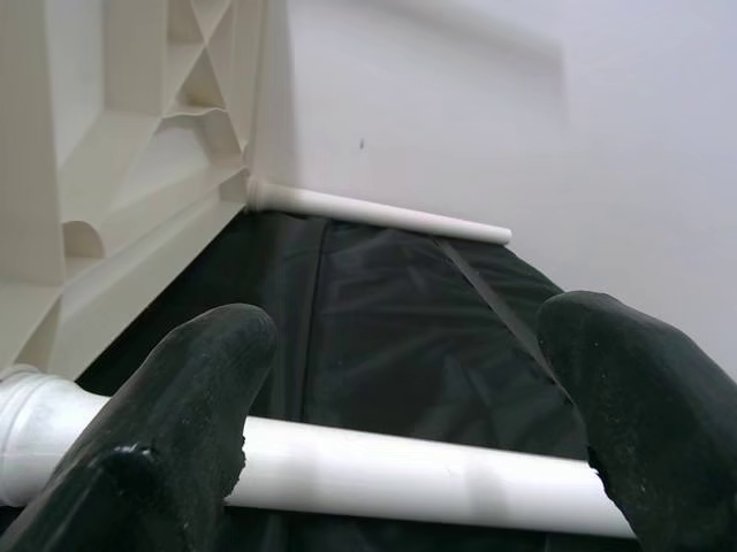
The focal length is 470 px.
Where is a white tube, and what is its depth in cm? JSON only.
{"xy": [265, 194], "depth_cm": 62.0}
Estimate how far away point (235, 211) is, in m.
0.564
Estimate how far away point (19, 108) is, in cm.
14.1
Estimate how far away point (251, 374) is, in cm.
8.6
